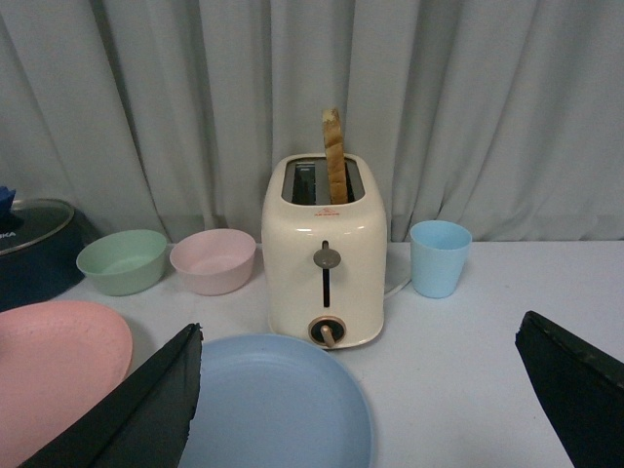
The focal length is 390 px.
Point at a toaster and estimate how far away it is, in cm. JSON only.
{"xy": [324, 249], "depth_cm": 35.5}
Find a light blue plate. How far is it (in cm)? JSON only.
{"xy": [280, 405], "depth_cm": 37.5}
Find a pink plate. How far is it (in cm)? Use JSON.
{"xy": [65, 350], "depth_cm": 44.1}
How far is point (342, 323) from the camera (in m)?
0.40
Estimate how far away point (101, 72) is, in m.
0.48
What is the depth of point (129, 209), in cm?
59.2
